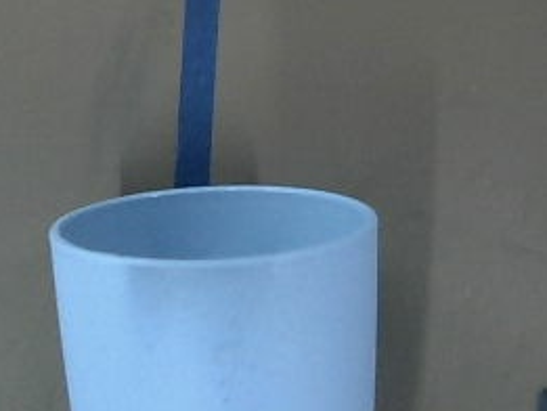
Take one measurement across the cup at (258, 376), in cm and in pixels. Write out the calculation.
Physical size ≈ 7.2 cm
Opposite edges: (66, 376), (376, 376)
Size in the image = 376 - 66 = 310 px
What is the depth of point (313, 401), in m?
0.209
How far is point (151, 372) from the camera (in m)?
0.207
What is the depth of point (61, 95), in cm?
27.6
